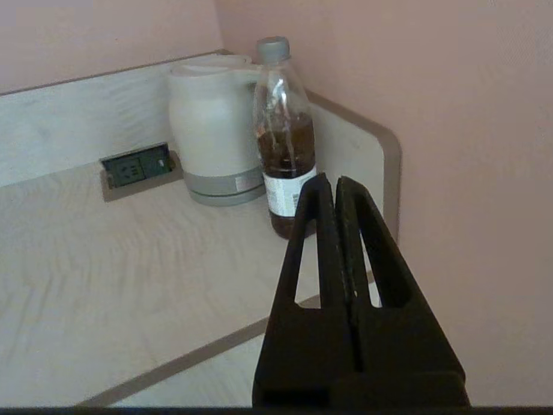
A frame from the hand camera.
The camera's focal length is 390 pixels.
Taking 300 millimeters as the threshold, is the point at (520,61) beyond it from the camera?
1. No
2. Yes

1

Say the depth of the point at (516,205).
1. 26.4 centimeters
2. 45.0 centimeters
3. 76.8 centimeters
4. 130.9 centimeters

1

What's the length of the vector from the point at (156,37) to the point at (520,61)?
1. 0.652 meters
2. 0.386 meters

1

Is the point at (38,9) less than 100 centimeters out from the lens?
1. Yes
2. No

1

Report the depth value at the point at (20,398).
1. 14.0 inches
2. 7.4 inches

1

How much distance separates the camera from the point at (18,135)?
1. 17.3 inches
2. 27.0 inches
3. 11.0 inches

2

